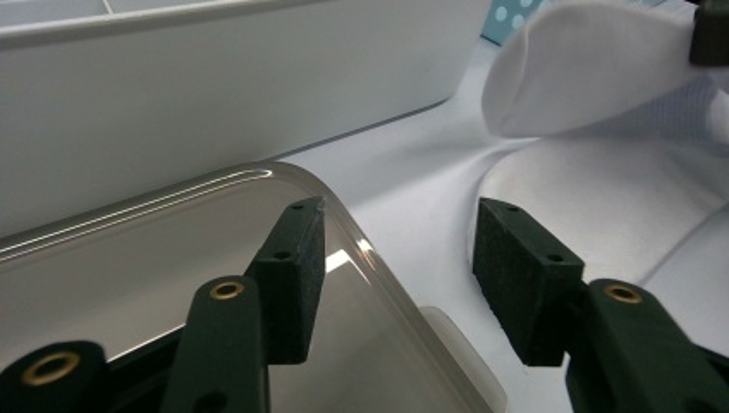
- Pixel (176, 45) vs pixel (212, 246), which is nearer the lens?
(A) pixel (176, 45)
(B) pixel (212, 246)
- A
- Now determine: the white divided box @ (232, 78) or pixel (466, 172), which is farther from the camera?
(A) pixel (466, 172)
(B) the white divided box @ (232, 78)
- A
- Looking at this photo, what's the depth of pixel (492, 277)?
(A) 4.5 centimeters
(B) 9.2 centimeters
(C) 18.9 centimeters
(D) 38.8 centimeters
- B
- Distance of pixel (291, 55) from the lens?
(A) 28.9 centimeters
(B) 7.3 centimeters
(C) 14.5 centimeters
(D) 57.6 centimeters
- C
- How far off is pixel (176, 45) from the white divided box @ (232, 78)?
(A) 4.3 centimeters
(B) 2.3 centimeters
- B
